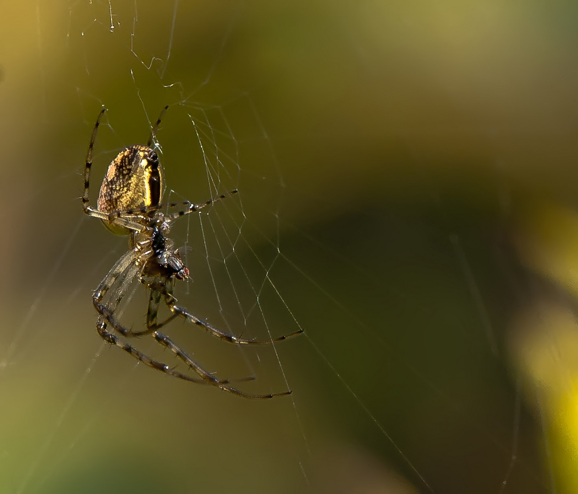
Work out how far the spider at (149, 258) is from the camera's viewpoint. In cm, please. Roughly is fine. 3 cm, roughly.
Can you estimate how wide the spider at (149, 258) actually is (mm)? It measures about 8 mm.
